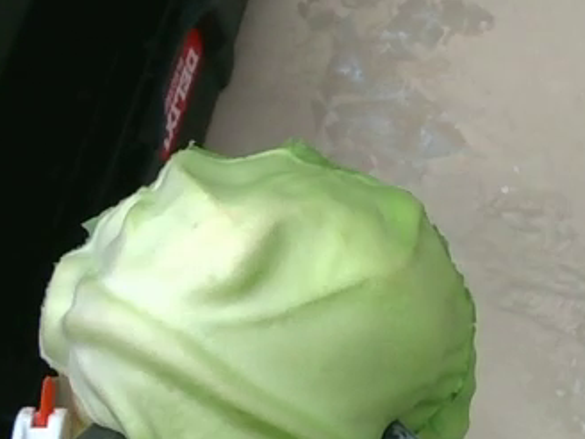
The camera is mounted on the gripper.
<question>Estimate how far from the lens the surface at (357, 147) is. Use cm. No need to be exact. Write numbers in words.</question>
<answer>forty-five centimetres</answer>
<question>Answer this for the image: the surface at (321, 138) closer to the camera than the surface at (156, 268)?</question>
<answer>nope</answer>
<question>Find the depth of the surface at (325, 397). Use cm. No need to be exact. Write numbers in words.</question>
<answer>twelve centimetres</answer>
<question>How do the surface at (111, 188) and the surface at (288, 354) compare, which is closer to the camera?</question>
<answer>the surface at (288, 354)</answer>
